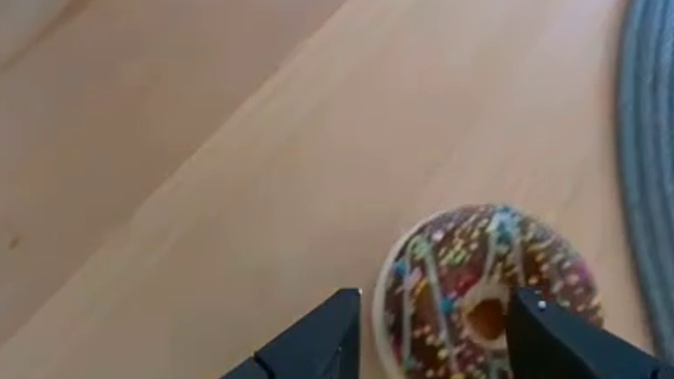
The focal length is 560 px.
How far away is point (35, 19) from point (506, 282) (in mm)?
125

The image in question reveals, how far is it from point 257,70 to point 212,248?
1.85 inches

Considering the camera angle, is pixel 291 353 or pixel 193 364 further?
pixel 193 364

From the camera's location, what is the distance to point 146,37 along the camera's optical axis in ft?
0.464

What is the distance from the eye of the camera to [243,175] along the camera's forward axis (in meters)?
0.131

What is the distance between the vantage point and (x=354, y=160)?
136 mm

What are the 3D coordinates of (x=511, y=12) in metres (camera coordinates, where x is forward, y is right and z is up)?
(0.160, 0.050, 0.050)

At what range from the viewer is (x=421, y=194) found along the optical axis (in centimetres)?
13.5

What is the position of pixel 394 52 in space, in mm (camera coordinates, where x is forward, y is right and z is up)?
(150, 15, 36)

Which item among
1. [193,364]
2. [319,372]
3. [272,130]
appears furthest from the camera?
[272,130]

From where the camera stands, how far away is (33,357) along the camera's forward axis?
111 mm

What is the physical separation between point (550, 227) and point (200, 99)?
9.1cm

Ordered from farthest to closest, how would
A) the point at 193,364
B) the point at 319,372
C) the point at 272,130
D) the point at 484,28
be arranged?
the point at 484,28, the point at 272,130, the point at 193,364, the point at 319,372

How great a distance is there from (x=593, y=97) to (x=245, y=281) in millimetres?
106

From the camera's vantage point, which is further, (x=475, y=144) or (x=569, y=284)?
(x=475, y=144)

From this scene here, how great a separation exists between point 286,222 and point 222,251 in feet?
0.051

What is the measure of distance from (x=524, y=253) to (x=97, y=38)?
0.366 feet

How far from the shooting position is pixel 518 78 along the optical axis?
0.152 metres

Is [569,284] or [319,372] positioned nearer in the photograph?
[319,372]

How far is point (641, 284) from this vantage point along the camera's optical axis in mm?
132

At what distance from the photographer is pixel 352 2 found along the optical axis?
6.06 inches

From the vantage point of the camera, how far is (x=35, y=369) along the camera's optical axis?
0.361 ft

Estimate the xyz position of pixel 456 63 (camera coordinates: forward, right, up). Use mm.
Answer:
(151, 32, 34)
